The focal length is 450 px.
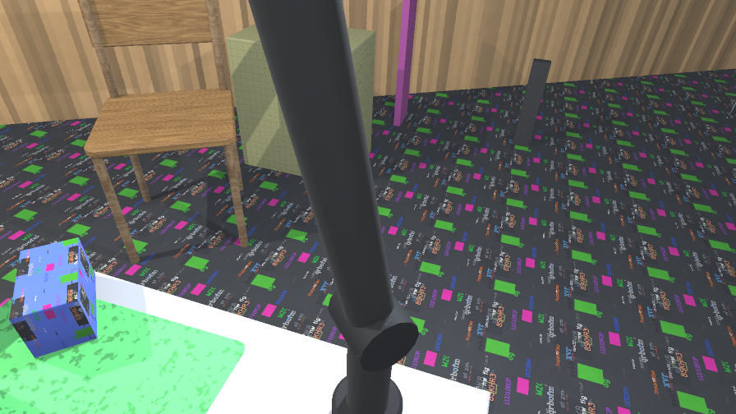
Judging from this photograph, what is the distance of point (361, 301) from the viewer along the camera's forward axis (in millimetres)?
344

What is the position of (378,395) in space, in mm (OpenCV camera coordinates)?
(10, 181, 435)

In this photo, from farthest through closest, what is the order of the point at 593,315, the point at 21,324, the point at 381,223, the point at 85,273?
the point at 381,223
the point at 593,315
the point at 85,273
the point at 21,324

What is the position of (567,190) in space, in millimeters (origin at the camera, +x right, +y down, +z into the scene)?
(914, -77, 2077)

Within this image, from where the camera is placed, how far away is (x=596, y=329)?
4.719 ft

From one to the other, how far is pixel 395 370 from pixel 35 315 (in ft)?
1.360

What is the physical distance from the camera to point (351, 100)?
24.2 centimetres

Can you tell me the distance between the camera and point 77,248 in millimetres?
590

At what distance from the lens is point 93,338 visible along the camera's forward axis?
22.06 inches

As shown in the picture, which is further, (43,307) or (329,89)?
(43,307)

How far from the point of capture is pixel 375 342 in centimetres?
36.3

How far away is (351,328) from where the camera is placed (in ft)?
1.231

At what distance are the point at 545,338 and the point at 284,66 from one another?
4.613 feet

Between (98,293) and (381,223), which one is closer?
(98,293)

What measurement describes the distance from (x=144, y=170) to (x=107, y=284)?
1621mm

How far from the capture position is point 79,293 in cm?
53.6

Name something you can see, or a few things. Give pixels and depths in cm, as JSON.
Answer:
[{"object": "box", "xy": [54, 297], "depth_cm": 52.3}]

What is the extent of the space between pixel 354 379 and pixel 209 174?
1.831 meters
